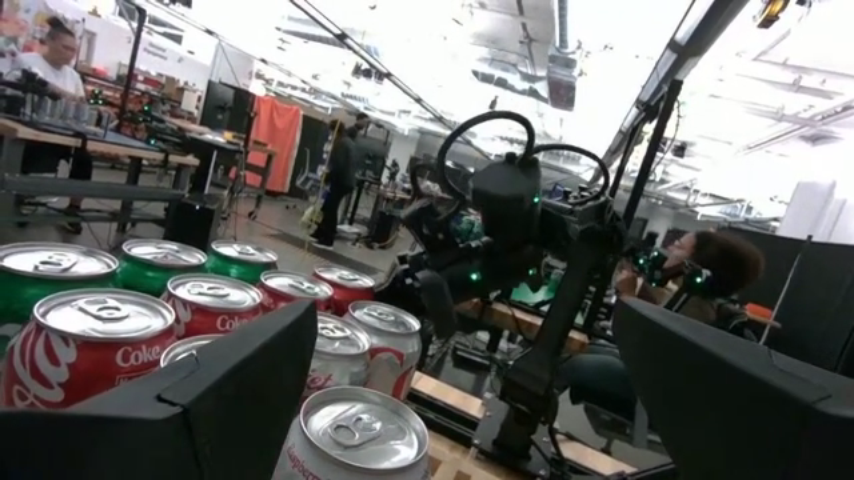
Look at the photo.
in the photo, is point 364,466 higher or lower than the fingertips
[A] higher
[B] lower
B
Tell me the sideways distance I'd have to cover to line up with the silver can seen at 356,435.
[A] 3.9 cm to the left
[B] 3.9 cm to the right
A
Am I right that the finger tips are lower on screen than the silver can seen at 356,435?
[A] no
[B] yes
A
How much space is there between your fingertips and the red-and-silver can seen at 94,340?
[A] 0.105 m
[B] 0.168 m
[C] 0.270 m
B
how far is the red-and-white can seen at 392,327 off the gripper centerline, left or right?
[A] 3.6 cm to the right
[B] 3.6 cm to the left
B
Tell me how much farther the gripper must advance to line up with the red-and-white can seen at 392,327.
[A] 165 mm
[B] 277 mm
A
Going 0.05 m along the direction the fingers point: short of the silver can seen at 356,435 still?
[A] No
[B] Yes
A
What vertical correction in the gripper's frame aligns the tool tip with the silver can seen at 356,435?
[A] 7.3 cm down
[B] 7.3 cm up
A
